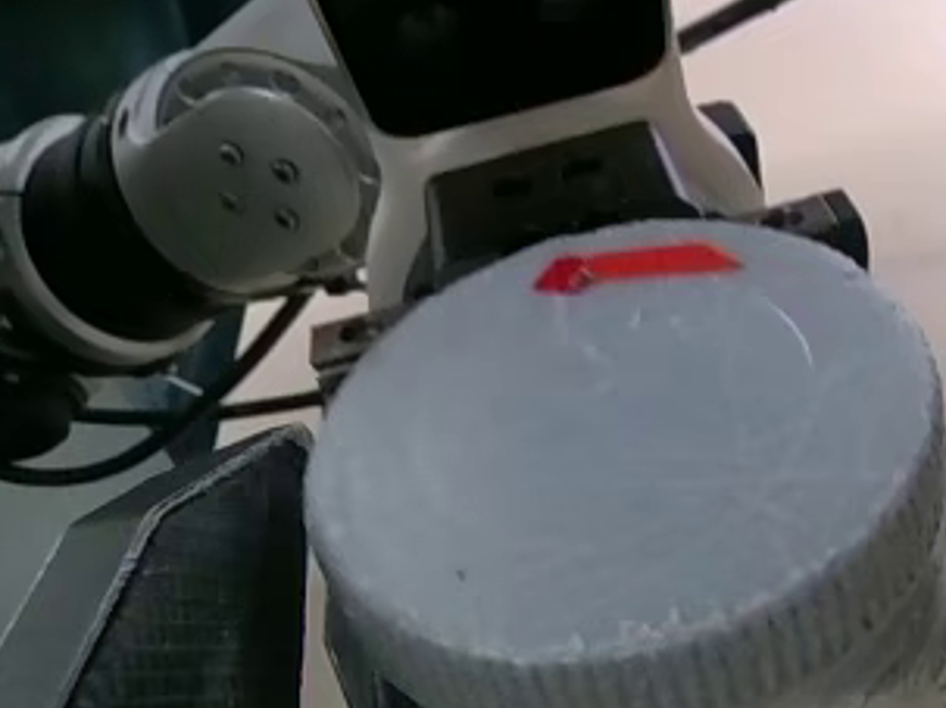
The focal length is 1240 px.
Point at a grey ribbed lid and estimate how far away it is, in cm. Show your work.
Pixel: (613, 509)
Opposite edges: (309, 529), (943, 438)
Size in the image = √((943 − 309)² + (529 − 438)²) = 640 px
Actual size ≈ 4.4 cm
Distance from the camera = focal length × actual size / size in the image = 1240 × 4.4 / 640 = 8.5 cm
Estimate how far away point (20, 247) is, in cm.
28.1
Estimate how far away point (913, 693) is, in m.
0.084
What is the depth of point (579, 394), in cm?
9.1
